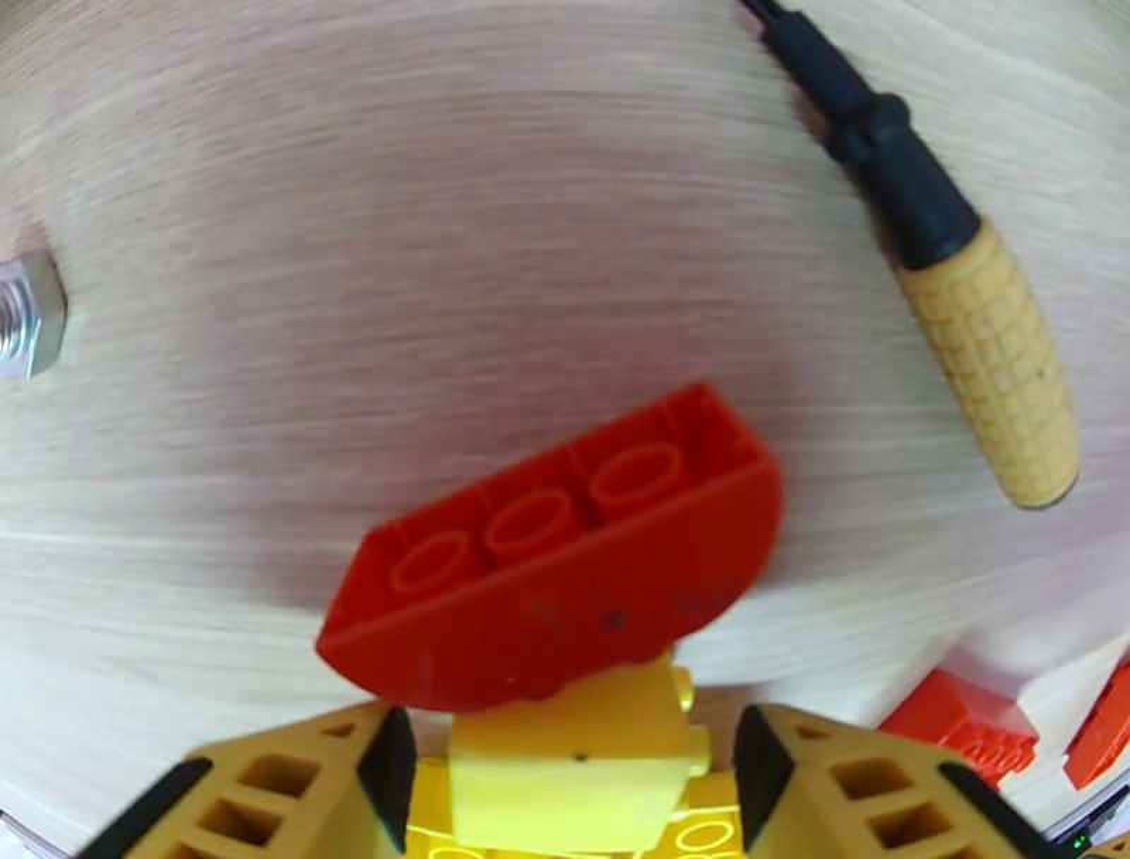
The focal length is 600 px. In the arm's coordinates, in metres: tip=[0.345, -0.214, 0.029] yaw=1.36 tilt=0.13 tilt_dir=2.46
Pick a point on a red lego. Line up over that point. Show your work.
Red lego: at (567, 568)
Going straight down, the gripper lands at: (583, 732)
Gap right in the picture ≈ -0.003 m
Gap up in the picture ≈ 0.040 m
Picture right, in the arm's axes = (cos(yaw), sin(yaw)) = (cos(1.36), sin(1.36)) = (0.209, 0.978)
Picture up, in the arm's axes = (-sin(yaw), cos(yaw)) = (-0.978, 0.209)
Move = gap right × picture right + gap up × picture up = -0.003 × (0.209, 0.978) + 0.040 × (-0.978, 0.209) = (-0.040, 0.005) m
Goal = tip + move = (0.345, -0.214) + (-0.040, 0.005) = (0.305, -0.209) m
Distance to move = √((-0.040)² + 0.005²) = 0.040 m
Lined up before moving (within 0.02 m)? 0.040 ≥ 0.02, so no
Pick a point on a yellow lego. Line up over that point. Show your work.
Yellow lego: at (582, 770)
Going straight down, the gripper lands at: (583, 732)
Gap right in the picture ≈ -0.001 m
Gap up in the picture ≈ 0.002 m
Picture right, in the arm's axes = (cos(yaw), sin(yaw)) = (cos(1.36), sin(1.36)) = (0.209, 0.978)
Picture up, in the arm's axes = (-sin(yaw), cos(yaw)) = (-0.978, 0.209)
Move = gap right × picture right + gap up × picture up = -0.001 × (0.209, 0.978) + 0.002 × (-0.978, 0.209) = (-0.002, -0.001) m
Goal = tip + move = (0.345, -0.214) + (-0.002, -0.001) = (0.343, -0.215) m
Distance to move = √((-0.002)² + (-0.001)²) = 0.002 m
Lined up before moving (within 0.02 m)? 0.002 < 0.02, so yes
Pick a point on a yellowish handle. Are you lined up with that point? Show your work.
Yellowish handle: at (975, 303)
Going straight down, the gripper lands at: (583, 732)
Gap right in the picture ≈ 0.057 m
Gap up in the picture ≈ 0.073 m
Picture right, in the arm's axes = (cos(yaw), sin(yaw)) = (cos(1.36), sin(1.36)) = (0.209, 0.978)
Picture up, in the arm's axes = (-sin(yaw), cos(yaw)) = (-0.978, 0.209)
Move = gap right × picture right + gap up × picture up = 0.057 × (0.209, 0.978) + 0.073 × (-0.978, 0.209) = (-0.059, 0.071) m
Goal = tip + move = (0.345, -0.214) + (-0.059, 0.071) = (0.286, -0.143) m
Distance to move = √((-0.059)² + 0.071²) = 0.092 m
Lined up (within 0.02 m)? 0.092 ≥ 0.02, so no
